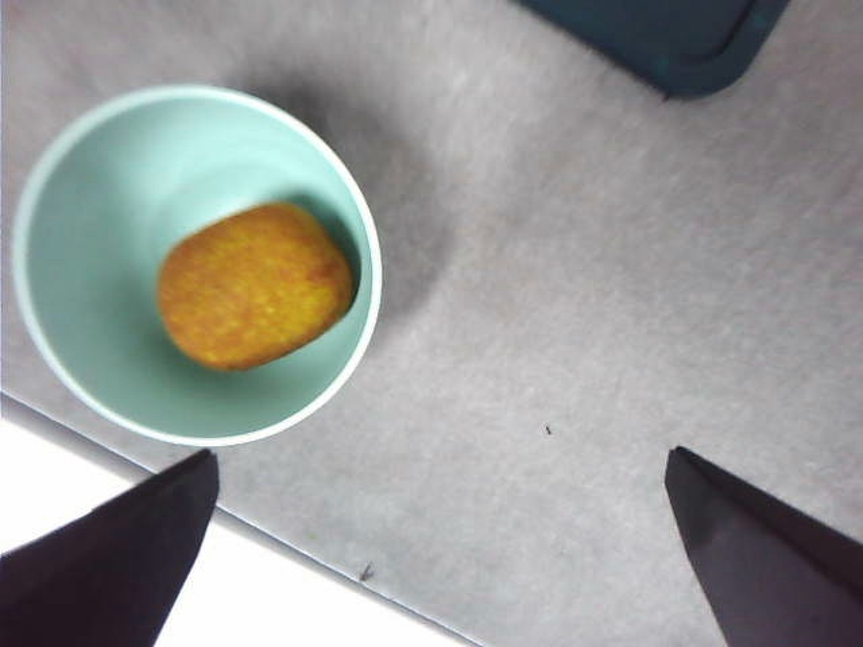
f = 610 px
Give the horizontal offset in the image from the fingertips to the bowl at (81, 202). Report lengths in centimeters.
left 13
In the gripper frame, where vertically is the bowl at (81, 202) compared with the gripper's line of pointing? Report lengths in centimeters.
up 3
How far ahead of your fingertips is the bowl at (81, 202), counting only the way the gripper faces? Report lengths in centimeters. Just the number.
11
